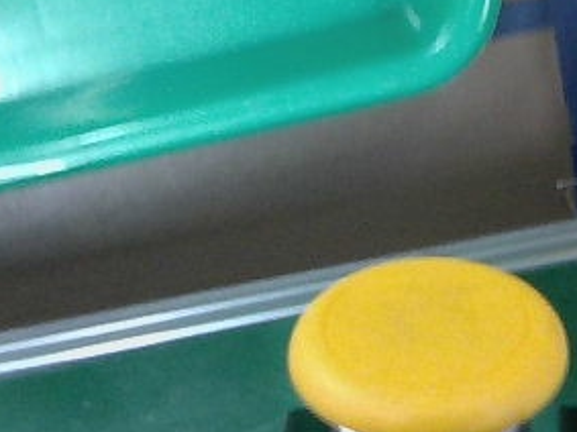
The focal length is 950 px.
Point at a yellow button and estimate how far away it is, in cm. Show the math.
Pixel: (433, 353)
Opposite edges: (290, 357), (565, 357)
Size in the image = 565 − 290 = 275 px
Physical size ≈ 4.2 cm
Distance = focal length × physical size ÷ size in the image = 950 × 4.2 ÷ 275 = 14.5 cm
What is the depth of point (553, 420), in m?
0.212
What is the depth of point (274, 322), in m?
0.209
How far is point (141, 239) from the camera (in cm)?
27.9
